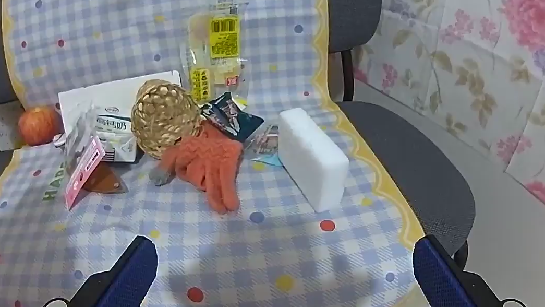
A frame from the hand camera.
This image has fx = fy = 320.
1. To close the gap between the white foam block at (311, 156) and the red apple by moving only the white foam block at (311, 156), which way should the arm slide it in the image, right or left?
left
2. Turn this picture through a full turn: is the red apple then on the right or left of it?
left
